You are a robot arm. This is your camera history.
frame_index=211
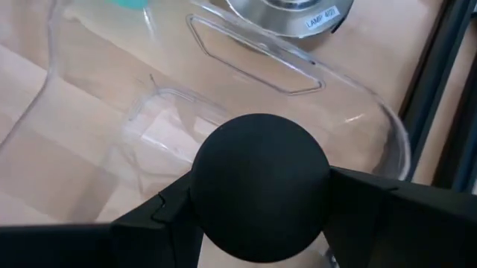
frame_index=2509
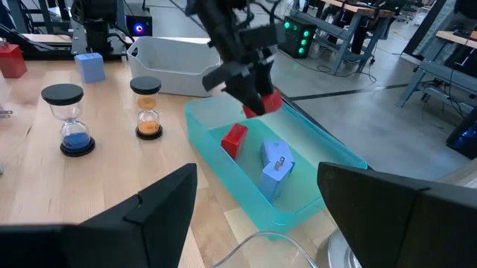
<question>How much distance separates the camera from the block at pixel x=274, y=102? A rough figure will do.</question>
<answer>41 centimetres</answer>
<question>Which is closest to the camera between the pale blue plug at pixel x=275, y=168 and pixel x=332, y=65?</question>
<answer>the pale blue plug at pixel x=275, y=168</answer>
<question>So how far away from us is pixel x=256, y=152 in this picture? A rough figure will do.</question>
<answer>44 centimetres</answer>
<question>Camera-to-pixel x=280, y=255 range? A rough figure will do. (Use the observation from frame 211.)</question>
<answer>7 centimetres</answer>
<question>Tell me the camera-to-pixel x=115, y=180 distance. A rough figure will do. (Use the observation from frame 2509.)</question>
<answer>34 centimetres</answer>
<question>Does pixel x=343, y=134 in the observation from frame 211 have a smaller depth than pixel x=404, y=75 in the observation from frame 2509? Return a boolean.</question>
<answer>true</answer>
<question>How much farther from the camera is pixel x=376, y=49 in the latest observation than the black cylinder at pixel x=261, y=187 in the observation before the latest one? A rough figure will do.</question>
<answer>445 centimetres</answer>
